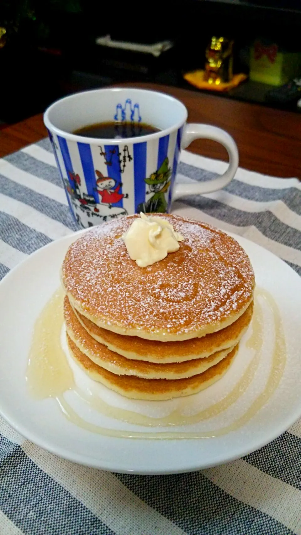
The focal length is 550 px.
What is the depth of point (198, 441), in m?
0.249
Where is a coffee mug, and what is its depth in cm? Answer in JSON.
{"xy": [129, 158], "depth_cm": 35.9}
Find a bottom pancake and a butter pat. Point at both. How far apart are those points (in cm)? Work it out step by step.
Bottom pancake: at (150, 384), depth ≈ 27.5 cm
Butter pat: at (150, 239), depth ≈ 28.4 cm
Gap in the image plane ≈ 7.2 cm
Depth gap = 28.4 − 27.5 = 0.9 cm
Distance = √(gap in the image plane² + depth gap²) = √(7.2² + 0.9²) = 7.3 cm
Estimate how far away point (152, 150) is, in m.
0.362
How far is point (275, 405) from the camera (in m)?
0.261
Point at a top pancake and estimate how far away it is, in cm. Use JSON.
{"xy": [161, 284], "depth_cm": 27.6}
